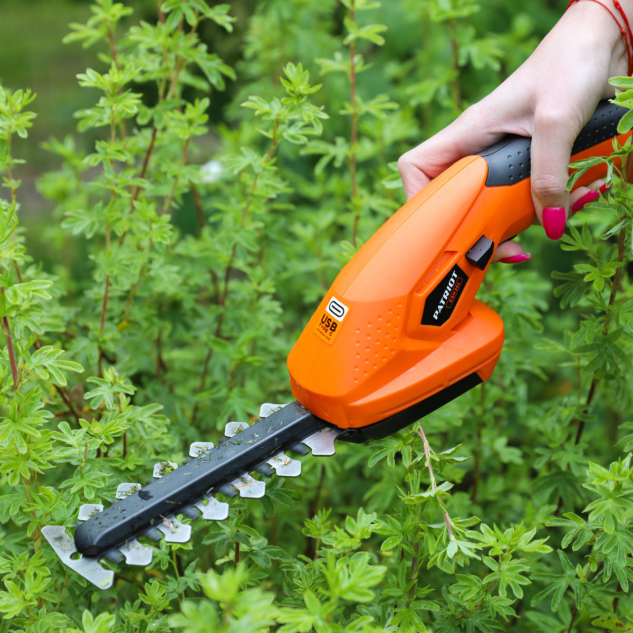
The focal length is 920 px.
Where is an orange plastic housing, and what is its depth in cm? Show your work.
Location: (396, 292)
Opposite edges: (318, 416), (620, 138)
Size in pixels = sqrt((620 - 318)^2 + (416 - 138)^2) = 410 px
Physical size: about 19.9 cm
Distance from the camera = focal length * physical size / size in pixels = 920 * 19.9 / 410 = 44.7 cm
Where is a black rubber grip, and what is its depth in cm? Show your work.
Location: (518, 146)
Opposite edges: (488, 169), (627, 111)
Size in pixels = sqrt((627 - 488)^2 + (169 - 111)^2) = 151 px
Physical size: about 7.6 cm
Distance from the camera = focal length * physical size / size in pixels = 920 * 7.6 / 151 = 46.3 cm
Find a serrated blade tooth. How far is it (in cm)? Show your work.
Location: (82, 562)
Opposite edges: (42, 527), (111, 586)
Size in pixels = sqrt((111 - 42)^2 + (586 - 527)^2) = 91 px
Physical size: about 4.0 cm
Distance from the camera = focal length * physical size / size in pixels = 920 * 4.0 / 91 = 40.4 cm
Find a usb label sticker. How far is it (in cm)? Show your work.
Location: (331, 320)
Opposite edges: (323, 339), (339, 300)
Size in pixels = sqrt((339 - 323)^2 + (339 - 300)^2) = 42 px
Physical size: about 2.0 cm
Distance from the camera = focal length * physical size / size in pixels = 920 * 2.0 / 42 = 43.8 cm
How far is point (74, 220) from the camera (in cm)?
53.5
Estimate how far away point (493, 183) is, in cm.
45.9
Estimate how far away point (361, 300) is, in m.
0.44
